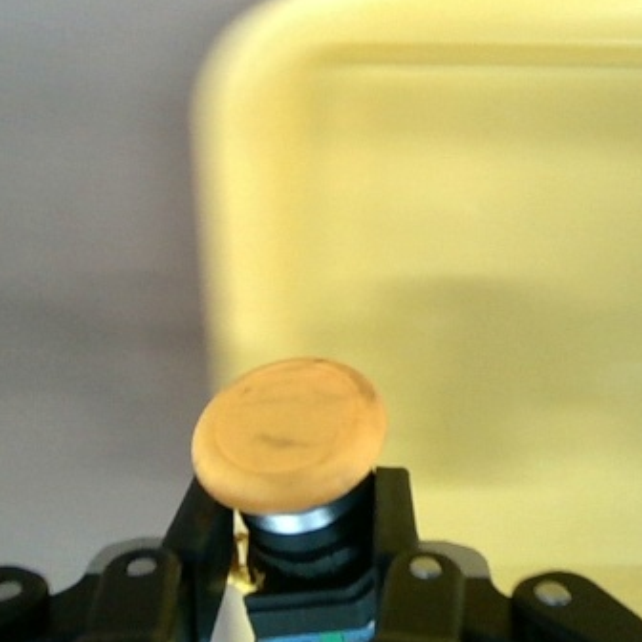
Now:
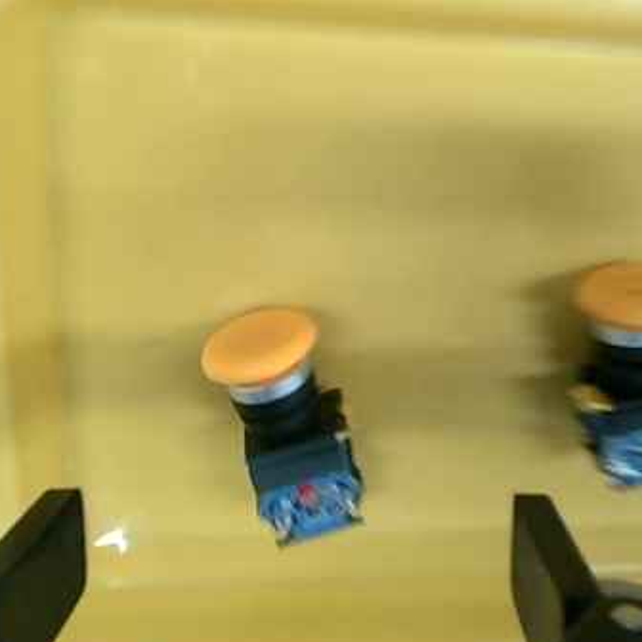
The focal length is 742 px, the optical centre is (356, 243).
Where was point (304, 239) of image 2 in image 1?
[570, 280]
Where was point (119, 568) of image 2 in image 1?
hidden
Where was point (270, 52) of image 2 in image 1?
[545, 95]
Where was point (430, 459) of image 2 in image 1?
out of view
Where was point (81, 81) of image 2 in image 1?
[353, 134]
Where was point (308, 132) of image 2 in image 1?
[580, 174]
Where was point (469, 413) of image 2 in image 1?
out of view
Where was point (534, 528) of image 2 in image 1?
on the gripper
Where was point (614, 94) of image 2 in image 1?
out of view
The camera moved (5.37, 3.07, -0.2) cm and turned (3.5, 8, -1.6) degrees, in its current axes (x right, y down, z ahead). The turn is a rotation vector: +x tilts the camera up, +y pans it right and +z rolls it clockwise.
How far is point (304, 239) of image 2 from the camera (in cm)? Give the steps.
Match in image 1: (570, 280)
Lens distortion: small
Corrected for the turn = (570, 280) rotated by (-3.5, -8, 1.6) degrees = (461, 328)
Shift in x = 461 - 304 = 157 px
Pixels from centre = 461 - 356 = 105 px
Depth = (focal length * move right - pixels from centre * move ahead) / shift = (742 * 5.37 - 105 * (-0.2)) / 157 = (3984.54 - (-21)) / 157 = 4005.54 / 157 = 25.5 cm
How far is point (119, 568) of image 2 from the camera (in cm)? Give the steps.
Match in image 1: hidden, so can't triangulate
Depth by eye ≈ 28.7 cm
